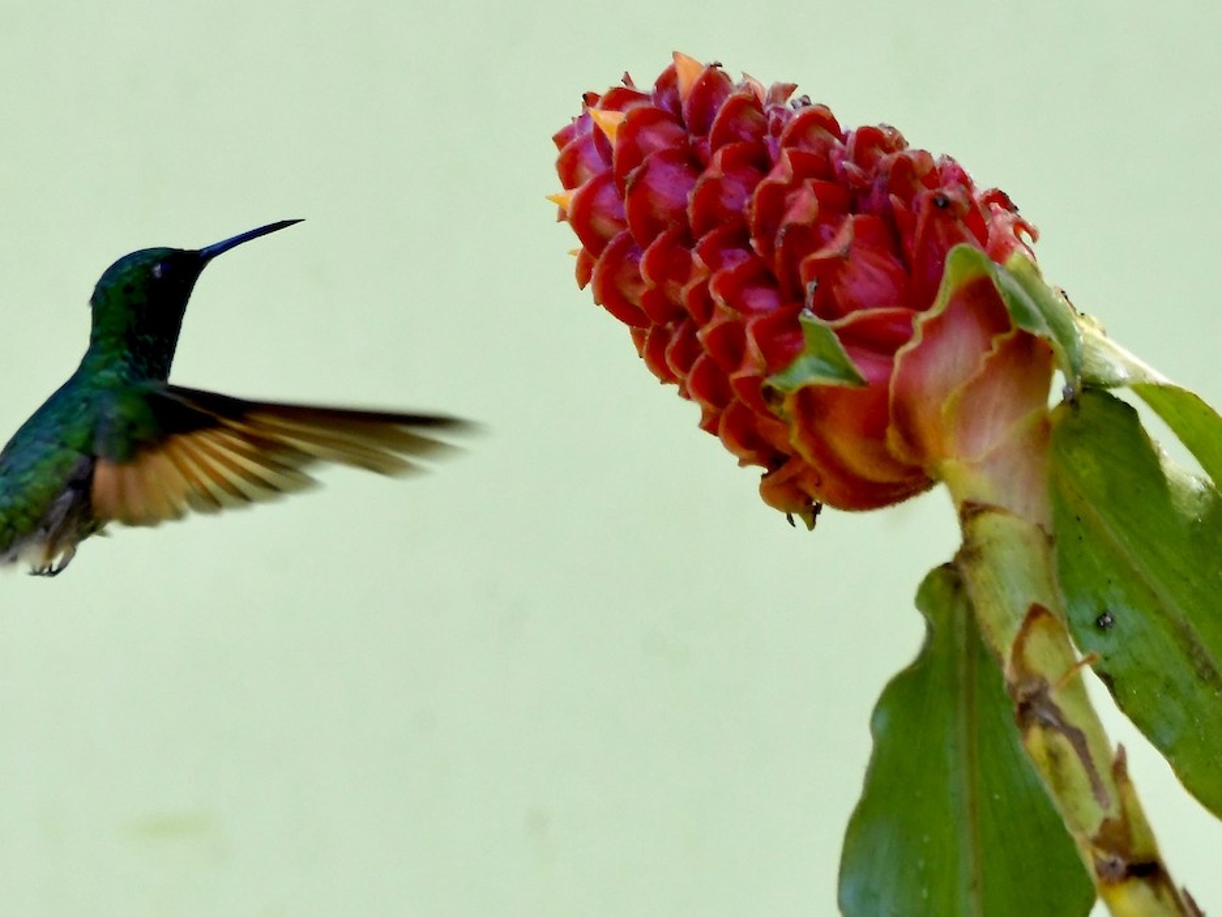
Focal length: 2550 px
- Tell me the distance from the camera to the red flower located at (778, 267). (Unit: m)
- 0.358 m
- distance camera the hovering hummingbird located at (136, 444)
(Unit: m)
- 0.472 m
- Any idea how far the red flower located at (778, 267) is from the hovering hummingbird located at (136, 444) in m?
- 0.156 m
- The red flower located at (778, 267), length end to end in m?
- 0.075 m
